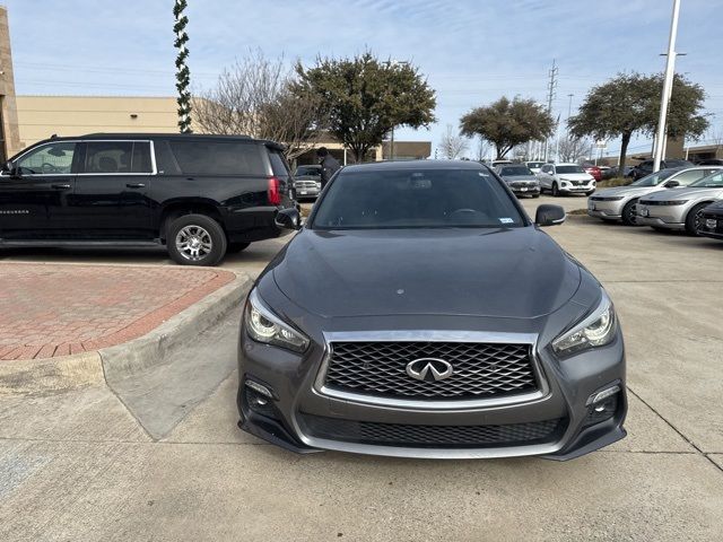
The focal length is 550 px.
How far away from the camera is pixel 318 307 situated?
2.62 metres

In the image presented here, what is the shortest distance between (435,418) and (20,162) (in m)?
7.99

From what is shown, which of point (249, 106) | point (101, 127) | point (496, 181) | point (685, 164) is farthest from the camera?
point (101, 127)

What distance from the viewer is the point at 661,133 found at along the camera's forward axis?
62.4 feet

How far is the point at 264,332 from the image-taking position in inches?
108

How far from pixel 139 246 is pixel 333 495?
21.4ft

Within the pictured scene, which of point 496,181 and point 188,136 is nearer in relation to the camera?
point 496,181

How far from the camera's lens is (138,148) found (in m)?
8.09

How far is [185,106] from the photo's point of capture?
16.3 meters

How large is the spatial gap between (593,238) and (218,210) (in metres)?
8.34

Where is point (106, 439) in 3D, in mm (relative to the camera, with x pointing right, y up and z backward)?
(-1497, -992, -3250)

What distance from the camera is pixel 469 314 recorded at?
2492mm

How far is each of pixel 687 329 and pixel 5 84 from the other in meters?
21.5

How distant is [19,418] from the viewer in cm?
354

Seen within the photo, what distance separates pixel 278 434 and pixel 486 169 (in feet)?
9.79

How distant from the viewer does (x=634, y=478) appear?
2.79 metres

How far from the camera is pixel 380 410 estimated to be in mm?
2400

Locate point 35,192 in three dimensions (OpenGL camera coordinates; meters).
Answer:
(-4.70, 1.13, -7.98)

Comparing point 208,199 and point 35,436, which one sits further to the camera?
point 208,199

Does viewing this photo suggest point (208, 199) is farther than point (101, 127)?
No

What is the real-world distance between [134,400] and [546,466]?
8.72 ft

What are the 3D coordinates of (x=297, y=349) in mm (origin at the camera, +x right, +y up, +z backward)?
(-296, -364, -2561)

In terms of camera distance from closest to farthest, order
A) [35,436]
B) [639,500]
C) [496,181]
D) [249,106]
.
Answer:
[639,500]
[35,436]
[496,181]
[249,106]
